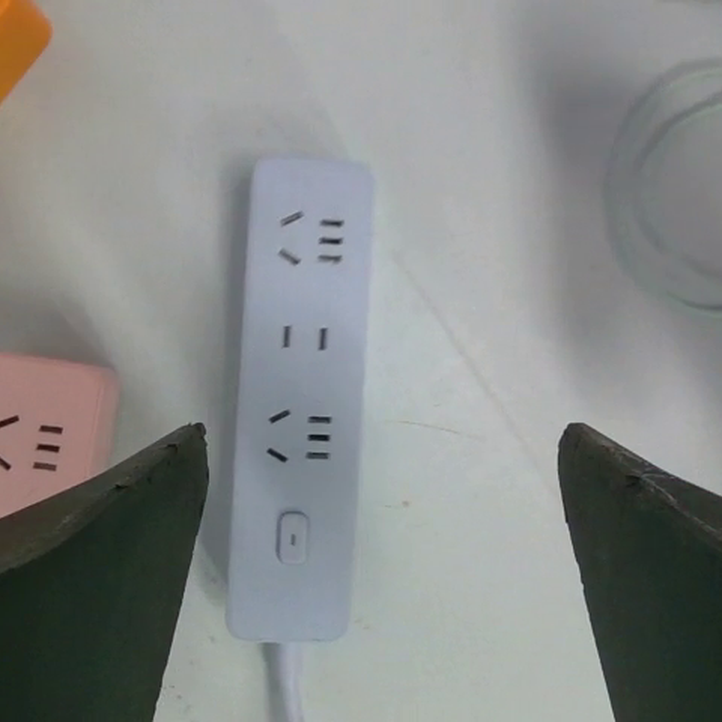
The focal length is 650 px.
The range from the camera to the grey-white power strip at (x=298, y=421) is 22.8 cm.
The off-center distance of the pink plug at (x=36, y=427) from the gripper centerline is 11.8 cm left.
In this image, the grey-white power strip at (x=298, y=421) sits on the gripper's left.
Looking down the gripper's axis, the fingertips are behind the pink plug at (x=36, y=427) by 4.2 cm.
